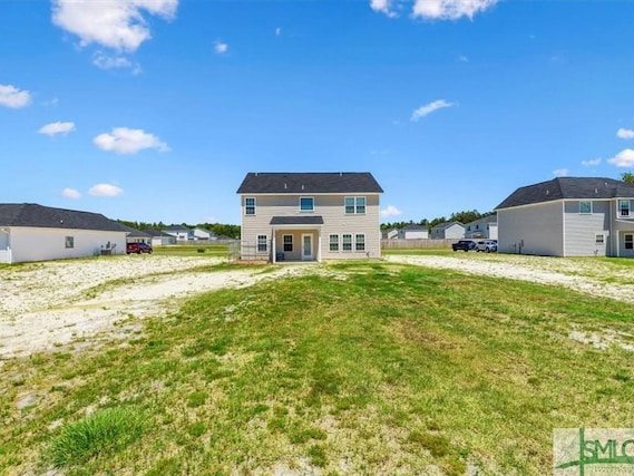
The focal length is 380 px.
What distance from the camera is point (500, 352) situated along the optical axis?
6699 mm

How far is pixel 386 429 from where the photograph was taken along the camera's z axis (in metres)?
4.17

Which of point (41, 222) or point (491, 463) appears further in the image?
point (41, 222)

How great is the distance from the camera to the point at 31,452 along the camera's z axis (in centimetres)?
397

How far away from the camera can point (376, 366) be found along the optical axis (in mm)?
5922

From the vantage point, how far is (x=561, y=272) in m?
21.5

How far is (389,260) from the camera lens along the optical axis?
29.9 meters

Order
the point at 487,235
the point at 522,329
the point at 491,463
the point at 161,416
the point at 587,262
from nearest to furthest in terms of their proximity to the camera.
the point at 491,463 < the point at 161,416 < the point at 522,329 < the point at 587,262 < the point at 487,235

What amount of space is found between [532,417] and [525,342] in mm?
3294

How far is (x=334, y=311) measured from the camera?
9711 millimetres

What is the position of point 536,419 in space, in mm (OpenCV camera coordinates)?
(2521, 2090, 4374)

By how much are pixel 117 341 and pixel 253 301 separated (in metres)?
4.19

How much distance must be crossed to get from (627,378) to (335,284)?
960 cm

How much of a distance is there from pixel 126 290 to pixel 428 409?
1453cm

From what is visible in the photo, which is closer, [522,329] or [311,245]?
[522,329]

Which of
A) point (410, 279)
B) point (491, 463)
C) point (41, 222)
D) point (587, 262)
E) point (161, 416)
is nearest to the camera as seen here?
point (491, 463)

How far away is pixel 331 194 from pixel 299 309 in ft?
72.3

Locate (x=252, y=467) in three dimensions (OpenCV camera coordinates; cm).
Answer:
(-61, 218, 356)

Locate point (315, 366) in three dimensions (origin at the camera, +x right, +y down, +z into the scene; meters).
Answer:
(-0.02, 2.02, 5.94)

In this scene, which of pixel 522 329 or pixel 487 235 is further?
pixel 487 235

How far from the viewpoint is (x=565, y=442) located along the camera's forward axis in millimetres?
3999

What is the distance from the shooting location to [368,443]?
3.93 meters

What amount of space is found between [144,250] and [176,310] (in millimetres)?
42478
